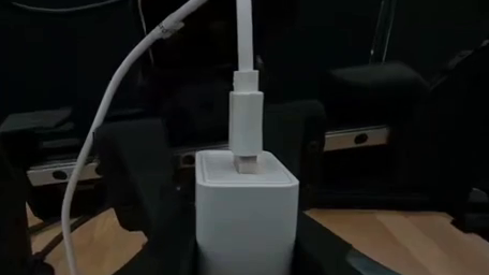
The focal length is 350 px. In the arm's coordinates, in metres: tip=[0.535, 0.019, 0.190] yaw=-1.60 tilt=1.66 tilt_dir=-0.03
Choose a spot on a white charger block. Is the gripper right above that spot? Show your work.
White charger block: pixel (246, 245)
Spot straight below the gripper: (232, 217)
Offset right in the image ≈ 0.000 m
Offset up in the image ≈ -0.031 m
Image right, in the arm's axes = (cos(yaw), sin(yaw)) = (cos(-1.60), sin(-1.60)) = (-0.029, -1.000)
Image up, in the arm's axes = (-sin(yaw), cos(yaw)) = (1.000, -0.029)
Move = offset right × image right + offset up × image up = 0.000 × (-0.029, -1.000) + (-0.031) × (1.000, -0.029) = (-0.031, 0.001) m
Goal = tip + move = (0.535, 0.019) + (-0.031, 0.001) = (0.504, 0.020) m
Distance to move = √((-0.031)² + 0.001²) = 0.031 m
Lined up (within 0.02 m)? 0.031 ≥ 0.02, so no
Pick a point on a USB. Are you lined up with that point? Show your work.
USB: pixel (246, 121)
Spot straight below the gripper: (232, 217)
Offset right in the image ≈ 0.000 m
Offset up in the image ≈ -0.018 m, after correcting for the viewing angle (in raw pixels, the point is above the landing spot)
Image right, in the arm's axes = (cos(yaw), sin(yaw)) = (cos(-1.60), sin(-1.60)) = (-0.029, -1.000)
Image up, in the arm's axes = (-sin(yaw), cos(yaw)) = (1.000, -0.029)
Move = offset right × image right + offset up × image up = 0.000 × (-0.029, -1.000) + (-0.018) × (1.000, -0.029) = (-0.018, 0.001) m
Goal = tip + move = (0.535, 0.019) + (-0.018, 0.001) = (0.517, 0.020) m
Distance to move = √((-0.018)² + 0.001²) = 0.018 m
Lined up (within 0.02 m)? 0.018 < 0.02, so yes
